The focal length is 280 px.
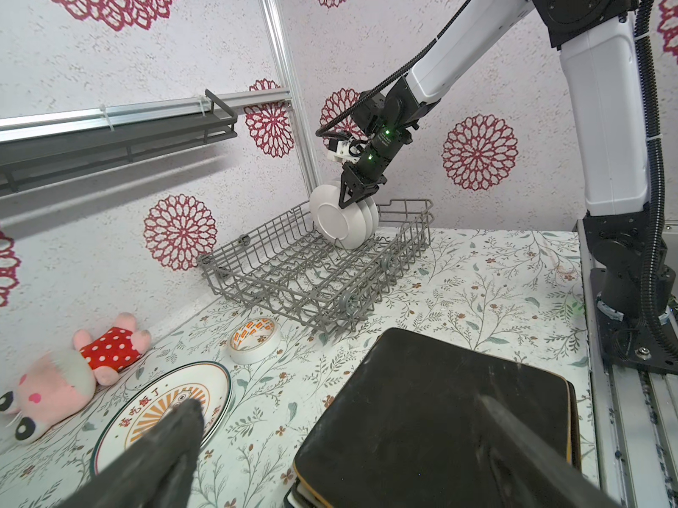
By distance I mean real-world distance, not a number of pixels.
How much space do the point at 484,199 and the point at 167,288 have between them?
0.81 meters

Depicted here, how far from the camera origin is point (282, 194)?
36.38 inches

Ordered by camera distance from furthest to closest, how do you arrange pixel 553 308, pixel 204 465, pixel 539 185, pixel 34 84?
pixel 539 185 → pixel 34 84 → pixel 553 308 → pixel 204 465

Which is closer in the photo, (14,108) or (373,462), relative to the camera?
(373,462)

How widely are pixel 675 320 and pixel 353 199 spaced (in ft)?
1.73

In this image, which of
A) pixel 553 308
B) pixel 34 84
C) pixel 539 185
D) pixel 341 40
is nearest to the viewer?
pixel 553 308

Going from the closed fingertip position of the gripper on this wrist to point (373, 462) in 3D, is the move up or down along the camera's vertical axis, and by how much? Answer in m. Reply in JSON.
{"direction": "down", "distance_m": 0.129}

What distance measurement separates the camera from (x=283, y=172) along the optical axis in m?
0.92

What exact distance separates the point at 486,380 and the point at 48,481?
569 mm

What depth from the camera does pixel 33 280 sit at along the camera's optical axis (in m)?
0.49

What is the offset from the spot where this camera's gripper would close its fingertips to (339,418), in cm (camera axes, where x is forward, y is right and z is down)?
(20.9, 0.0, 11.3)

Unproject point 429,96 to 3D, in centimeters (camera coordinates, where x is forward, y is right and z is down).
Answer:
(45.2, 14.5, -23.7)

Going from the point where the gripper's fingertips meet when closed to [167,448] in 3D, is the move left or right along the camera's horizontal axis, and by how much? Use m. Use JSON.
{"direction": "left", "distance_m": 0.045}

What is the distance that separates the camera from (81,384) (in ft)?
1.57

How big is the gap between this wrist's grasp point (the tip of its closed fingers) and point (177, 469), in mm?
48

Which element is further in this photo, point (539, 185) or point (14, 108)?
point (539, 185)

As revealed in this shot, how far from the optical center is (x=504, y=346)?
1.315 feet

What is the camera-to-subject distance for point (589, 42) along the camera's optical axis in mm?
288

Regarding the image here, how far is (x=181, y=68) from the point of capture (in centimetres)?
65.0

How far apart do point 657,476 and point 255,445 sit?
0.40 meters

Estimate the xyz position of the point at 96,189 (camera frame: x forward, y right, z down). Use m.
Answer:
(0.555, -0.469, -0.117)

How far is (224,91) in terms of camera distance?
738mm

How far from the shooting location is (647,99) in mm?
289

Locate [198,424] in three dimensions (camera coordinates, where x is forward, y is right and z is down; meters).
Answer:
(0.091, -0.045, 0.051)

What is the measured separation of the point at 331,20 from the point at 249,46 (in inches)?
9.19

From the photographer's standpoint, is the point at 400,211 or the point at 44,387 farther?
the point at 400,211

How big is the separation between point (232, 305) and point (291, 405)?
1.110 feet
